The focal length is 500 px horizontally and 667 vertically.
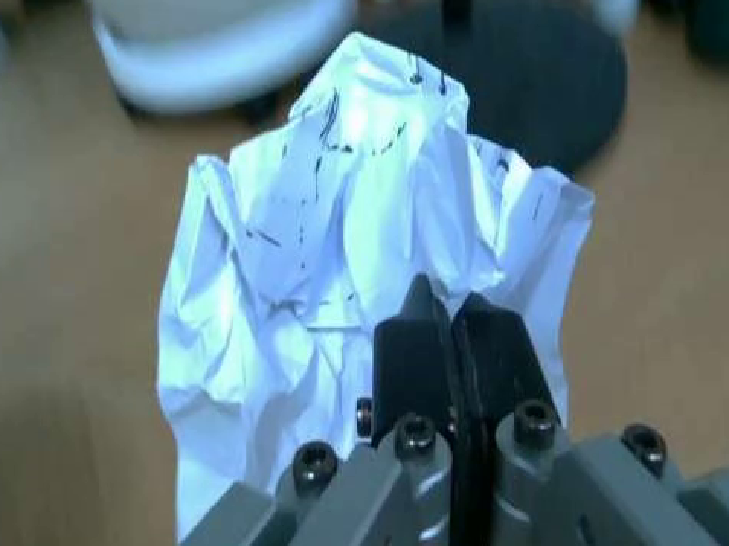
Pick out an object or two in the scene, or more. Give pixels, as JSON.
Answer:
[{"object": "crumpled white paper", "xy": [362, 278]}]

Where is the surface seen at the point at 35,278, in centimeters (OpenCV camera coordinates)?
(-40.3, 0.5, 62.4)

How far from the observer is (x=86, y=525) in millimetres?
417

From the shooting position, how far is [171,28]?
64.6 cm

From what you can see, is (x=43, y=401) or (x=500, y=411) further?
(x=43, y=401)

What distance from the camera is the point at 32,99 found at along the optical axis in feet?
3.102

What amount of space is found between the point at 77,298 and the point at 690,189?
0.690 meters

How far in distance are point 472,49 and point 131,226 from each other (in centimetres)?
46.5

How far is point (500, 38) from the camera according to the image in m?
0.626

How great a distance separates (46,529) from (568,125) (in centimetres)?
57.9

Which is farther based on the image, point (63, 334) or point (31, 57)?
point (31, 57)

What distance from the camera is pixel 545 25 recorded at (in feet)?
2.098

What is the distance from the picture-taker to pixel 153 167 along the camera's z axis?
2.396 ft

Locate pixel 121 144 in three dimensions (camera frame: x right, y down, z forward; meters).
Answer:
(-0.374, -0.149, 0.785)

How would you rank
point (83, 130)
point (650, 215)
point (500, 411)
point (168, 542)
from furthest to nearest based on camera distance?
point (83, 130) → point (650, 215) → point (168, 542) → point (500, 411)

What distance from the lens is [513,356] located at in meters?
0.116

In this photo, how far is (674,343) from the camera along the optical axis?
408 millimetres

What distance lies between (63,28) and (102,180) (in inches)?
23.49
